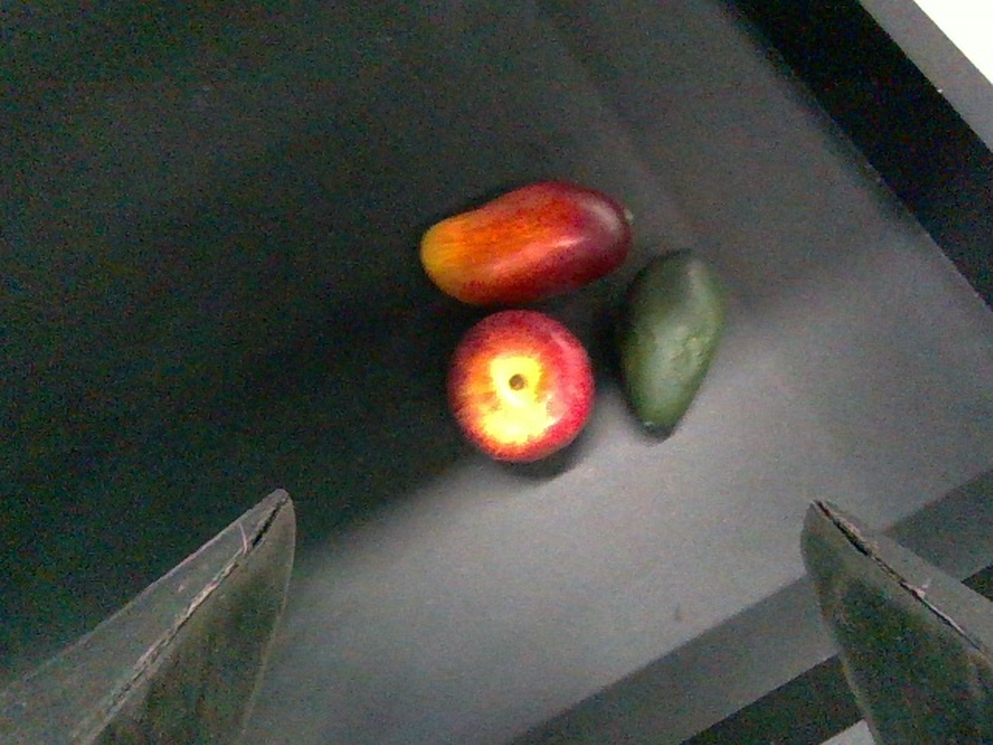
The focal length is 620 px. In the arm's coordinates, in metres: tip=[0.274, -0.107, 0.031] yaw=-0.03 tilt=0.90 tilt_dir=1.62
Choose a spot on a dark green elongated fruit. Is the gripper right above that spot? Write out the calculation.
Dark green elongated fruit: at (667, 340)
Where the gripper would land: (552, 592)
Offset right in the picture ~ 0.061 m
Offset up in the picture ~ 0.120 m
Picture right, in the arm's axes = (cos(yaw), sin(yaw)) = (cos(-0.03), sin(-0.03)) = (1.000, -0.030)
Picture up, in the arm's axes = (-sin(yaw), cos(yaw)) = (0.030, 1.000)
Move = offset right * picture right + offset up * picture up = 0.061 * (1.000, -0.030) + 0.120 * (0.030, 1.000) = (0.065, 0.118) m
New position = tip + move = (0.274, -0.107) + (0.065, 0.118) = (0.339, 0.011) m
Length of the move = sqrt(0.065**2 + 0.118**2) = 0.135 m
Lined up (within 0.02 m)? 0.135 >= 0.02, so no
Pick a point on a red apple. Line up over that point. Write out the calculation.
Red apple: at (520, 387)
Where the gripper would land: (552, 592)
Offset right in the picture ~ -0.014 m
Offset up in the picture ~ 0.091 m
Picture right, in the arm's axes = (cos(yaw), sin(yaw)) = (cos(-0.03), sin(-0.03)) = (1.000, -0.030)
Picture up, in the arm's axes = (-sin(yaw), cos(yaw)) = (0.030, 1.000)
Move = offset right * picture right + offset up * picture up = -0.014 * (1.000, -0.030) + 0.091 * (0.030, 1.000) = (-0.011, 0.091) m
New position = tip + move = (0.274, -0.107) + (-0.011, 0.091) = (0.263, -0.016) m
Length of the move = sqrt((-0.011)**2 + 0.091**2) = 0.092 m
Lined up already (within 0.02 m)? 0.092 >= 0.02, so no
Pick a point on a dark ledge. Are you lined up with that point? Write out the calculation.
Dark ledge: at (745, 654)
Where the gripper would land: (552, 592)
Offset right in the picture ~ 0.101 m
Offset up in the picture ~ -0.030 m
Picture right, in the arm's axes = (cos(yaw), sin(yaw)) = (cos(-0.03), sin(-0.03)) = (1.000, -0.030)
Picture up, in the arm's axes = (-sin(yaw), cos(yaw)) = (0.030, 1.000)
Move = offset right * picture right + offset up * picture up = 0.101 * (1.000, -0.030) + (-0.030) * (0.030, 1.000) = (0.100, -0.033) m
New position = tip + move = (0.274, -0.107) + (0.100, -0.033) = (0.374, -0.140) m
Length of the move = sqrt(0.100**2 + (-0.033)**2) = 0.105 m
Lined up (within 0.02 m)? 0.105 >= 0.02, so no
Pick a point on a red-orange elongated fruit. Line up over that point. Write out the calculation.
Red-orange elongated fruit: at (528, 242)
Where the gripper would land: (552, 592)
Offset right in the picture ~ -0.009 m
Offset up in the picture ~ 0.174 m
Picture right, in the arm's axes = (cos(yaw), sin(yaw)) = (cos(-0.03), sin(-0.03)) = (1.000, -0.030)
Picture up, in the arm's axes = (-sin(yaw), cos(yaw)) = (0.030, 1.000)
Move = offset right * picture right + offset up * picture up = -0.009 * (1.000, -0.030) + 0.174 * (0.030, 1.000) = (-0.004, 0.174) m
New position = tip + move = (0.274, -0.107) + (-0.004, 0.174) = (0.270, 0.067) m
Length of the move = sqrt((-0.004)**2 + 0.174**2) = 0.174 m
Lined up already (within 0.02 m)? 0.174 >= 0.02, so no
